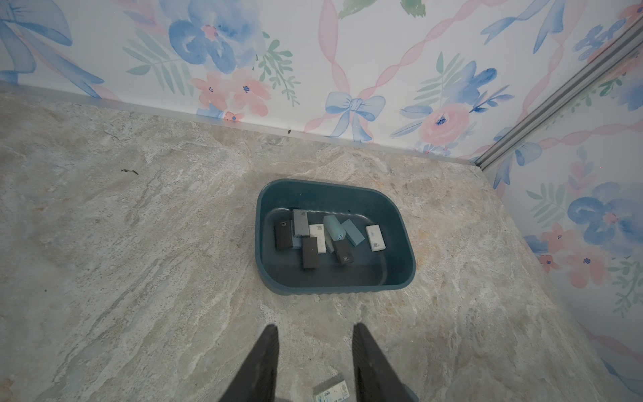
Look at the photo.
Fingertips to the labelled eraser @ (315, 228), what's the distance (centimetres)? 29 cm
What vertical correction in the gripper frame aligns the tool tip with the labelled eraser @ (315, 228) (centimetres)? 12 cm down
